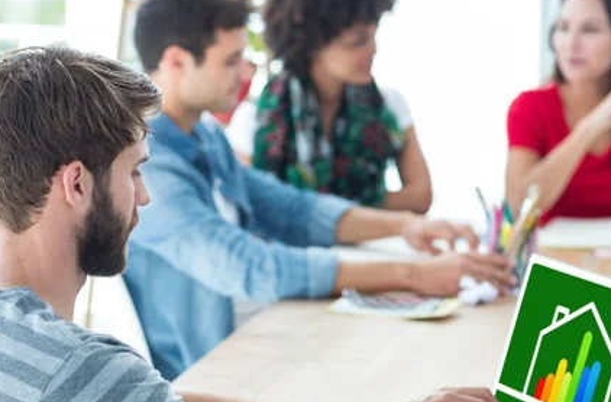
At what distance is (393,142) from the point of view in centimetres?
316

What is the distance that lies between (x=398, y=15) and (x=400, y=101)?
208 cm

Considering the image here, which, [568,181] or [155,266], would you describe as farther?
[568,181]

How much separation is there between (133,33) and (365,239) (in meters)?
0.69

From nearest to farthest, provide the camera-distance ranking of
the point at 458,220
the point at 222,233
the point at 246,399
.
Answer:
the point at 246,399, the point at 222,233, the point at 458,220

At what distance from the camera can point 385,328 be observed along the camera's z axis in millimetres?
2078

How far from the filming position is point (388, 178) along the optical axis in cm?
594

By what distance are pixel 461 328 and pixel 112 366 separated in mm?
1046

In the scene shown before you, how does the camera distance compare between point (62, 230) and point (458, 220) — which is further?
point (458, 220)

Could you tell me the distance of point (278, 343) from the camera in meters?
2.00

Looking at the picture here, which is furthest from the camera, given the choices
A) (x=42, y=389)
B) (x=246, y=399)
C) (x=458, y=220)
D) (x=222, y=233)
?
(x=458, y=220)

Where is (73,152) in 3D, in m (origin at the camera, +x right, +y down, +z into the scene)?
(-0.23, -0.05, 1.19)

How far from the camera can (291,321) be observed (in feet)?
7.03

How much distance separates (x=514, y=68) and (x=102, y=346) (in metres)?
4.18

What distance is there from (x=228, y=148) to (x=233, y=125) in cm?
51

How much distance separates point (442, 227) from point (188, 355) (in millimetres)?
606

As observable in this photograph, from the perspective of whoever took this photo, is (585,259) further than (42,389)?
Yes

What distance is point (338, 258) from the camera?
2292mm

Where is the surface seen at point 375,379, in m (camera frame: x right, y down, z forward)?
(0.11, 0.27, 1.80)

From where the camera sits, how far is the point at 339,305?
2.22 metres

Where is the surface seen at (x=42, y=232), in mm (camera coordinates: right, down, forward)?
(-268, 32, 1235)

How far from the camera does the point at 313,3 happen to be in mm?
3114

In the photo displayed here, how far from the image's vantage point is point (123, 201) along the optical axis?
4.09ft
